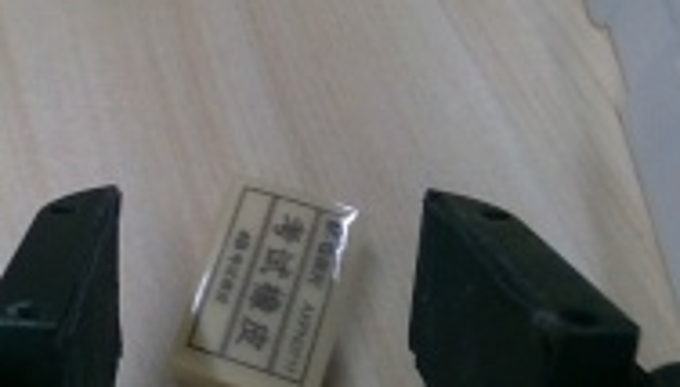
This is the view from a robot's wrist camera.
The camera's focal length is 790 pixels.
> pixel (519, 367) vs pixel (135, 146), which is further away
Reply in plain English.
Of pixel (519, 367) and pixel (135, 146), the more distant from the viewpoint is pixel (135, 146).
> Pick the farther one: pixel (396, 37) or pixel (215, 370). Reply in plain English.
Given pixel (396, 37) and pixel (215, 370), the farther one from the lens is pixel (396, 37).
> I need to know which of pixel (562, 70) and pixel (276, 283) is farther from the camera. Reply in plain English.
Comparing how far pixel (562, 70) and pixel (276, 283) are from the camera, the farther is pixel (562, 70).
